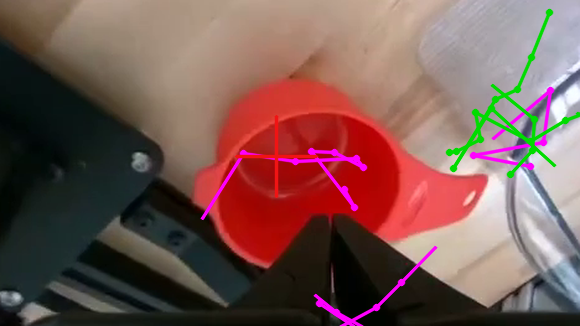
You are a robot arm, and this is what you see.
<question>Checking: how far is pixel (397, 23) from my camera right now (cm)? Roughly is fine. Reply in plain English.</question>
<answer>The range from the camera to pixel (397, 23) is 19 cm.</answer>
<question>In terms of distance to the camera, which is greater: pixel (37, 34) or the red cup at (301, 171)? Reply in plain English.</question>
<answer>In terms of distance to the camera, between pixel (37, 34) and the red cup at (301, 171) the larger belongs to the red cup at (301, 171).</answer>
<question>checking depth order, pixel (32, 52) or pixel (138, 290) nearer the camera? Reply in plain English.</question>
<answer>In this photo, of pixel (32, 52) and pixel (138, 290), the one closer to the camera is pixel (32, 52).</answer>
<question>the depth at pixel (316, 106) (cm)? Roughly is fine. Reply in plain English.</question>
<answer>The picture puts pixel (316, 106) at a depth of 16 cm.</answer>
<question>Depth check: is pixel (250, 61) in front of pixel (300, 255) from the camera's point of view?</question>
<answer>no</answer>
